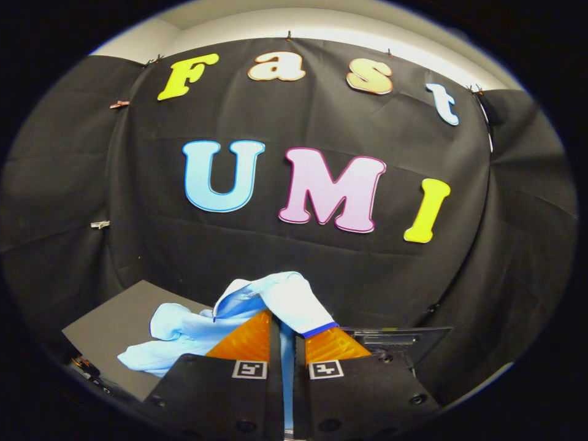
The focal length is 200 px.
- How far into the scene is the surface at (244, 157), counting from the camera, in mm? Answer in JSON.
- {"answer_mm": 656}
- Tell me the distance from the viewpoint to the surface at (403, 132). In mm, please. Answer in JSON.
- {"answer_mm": 603}
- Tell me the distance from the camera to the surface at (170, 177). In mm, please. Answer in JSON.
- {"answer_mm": 659}
